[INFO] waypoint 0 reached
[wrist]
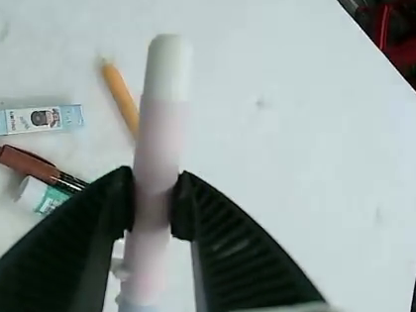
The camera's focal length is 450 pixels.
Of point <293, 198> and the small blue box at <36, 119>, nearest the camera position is the small blue box at <36, 119>.
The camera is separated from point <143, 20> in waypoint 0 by thirty-five centimetres.
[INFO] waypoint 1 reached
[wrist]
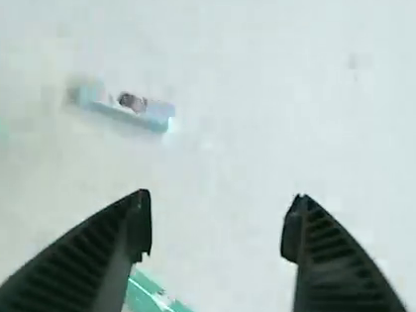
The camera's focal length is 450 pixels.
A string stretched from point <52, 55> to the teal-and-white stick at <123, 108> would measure six centimetres.
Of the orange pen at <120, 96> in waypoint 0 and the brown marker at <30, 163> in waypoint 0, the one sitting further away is the orange pen.
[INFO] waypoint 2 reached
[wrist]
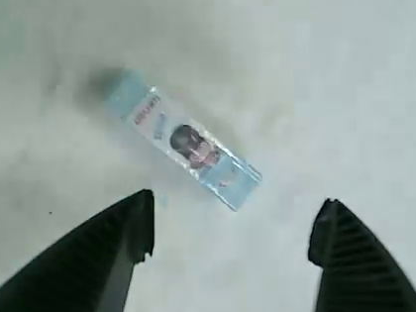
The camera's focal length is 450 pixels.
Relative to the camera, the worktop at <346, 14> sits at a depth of seventeen centimetres.
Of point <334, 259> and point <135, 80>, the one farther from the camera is point <135, 80>.
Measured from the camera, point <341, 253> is ten centimetres away.
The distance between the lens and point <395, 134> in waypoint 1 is thirty-five centimetres.
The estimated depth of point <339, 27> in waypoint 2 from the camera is seventeen centimetres.
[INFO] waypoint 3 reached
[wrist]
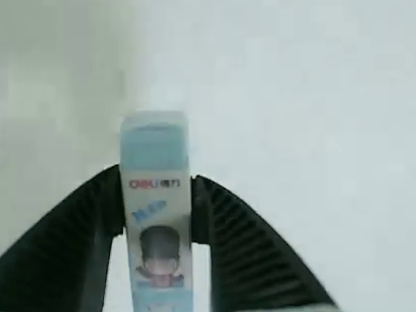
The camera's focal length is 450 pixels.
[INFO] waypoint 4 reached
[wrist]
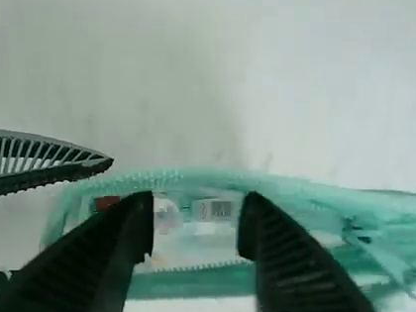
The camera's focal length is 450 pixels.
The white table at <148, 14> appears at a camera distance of thirty-three centimetres.
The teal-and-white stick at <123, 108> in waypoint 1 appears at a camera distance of twenty-nine centimetres.
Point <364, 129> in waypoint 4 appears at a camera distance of thirty-five centimetres.
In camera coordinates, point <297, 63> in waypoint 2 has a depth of seventeen centimetres.
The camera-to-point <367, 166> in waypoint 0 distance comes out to fifty-one centimetres.
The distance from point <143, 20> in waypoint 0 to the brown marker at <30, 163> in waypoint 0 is fifteen centimetres.
